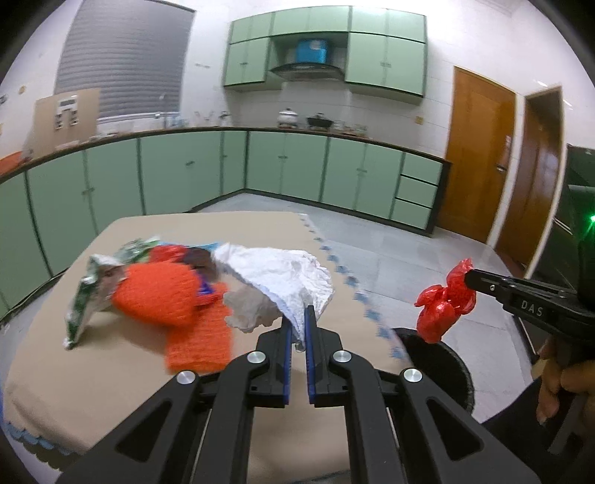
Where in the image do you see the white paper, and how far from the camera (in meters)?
(282,275), 0.129 meters

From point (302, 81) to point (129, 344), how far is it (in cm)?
302.5

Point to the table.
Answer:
(74, 390)

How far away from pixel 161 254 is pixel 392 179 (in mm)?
2064

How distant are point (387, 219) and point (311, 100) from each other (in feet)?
5.554

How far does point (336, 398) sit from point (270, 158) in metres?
2.492

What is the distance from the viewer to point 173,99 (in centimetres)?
168.7

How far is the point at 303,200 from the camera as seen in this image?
2361 mm

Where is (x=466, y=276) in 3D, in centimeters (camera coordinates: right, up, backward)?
(15.9, -2.2, -17.1)

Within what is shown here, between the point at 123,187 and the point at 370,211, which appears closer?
the point at 123,187

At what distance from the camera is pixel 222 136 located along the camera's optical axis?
193.0 centimetres

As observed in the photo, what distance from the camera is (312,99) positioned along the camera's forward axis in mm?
2297

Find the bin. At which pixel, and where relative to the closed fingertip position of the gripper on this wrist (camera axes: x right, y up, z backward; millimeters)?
[446, 365], offset (399, -267, -332)

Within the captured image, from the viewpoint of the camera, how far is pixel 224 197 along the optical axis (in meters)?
2.295

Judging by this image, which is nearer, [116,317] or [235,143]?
[116,317]

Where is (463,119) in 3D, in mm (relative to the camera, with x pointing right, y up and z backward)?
(1845, 1494, -1703)

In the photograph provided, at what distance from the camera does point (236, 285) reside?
0.330m

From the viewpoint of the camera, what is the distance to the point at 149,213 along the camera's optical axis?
147.4 centimetres

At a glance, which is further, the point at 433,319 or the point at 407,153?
the point at 407,153

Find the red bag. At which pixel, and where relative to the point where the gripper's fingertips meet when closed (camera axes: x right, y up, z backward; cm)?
[444,303], offset (14.1, -1.4, -5.2)

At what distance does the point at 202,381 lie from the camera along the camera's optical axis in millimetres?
67
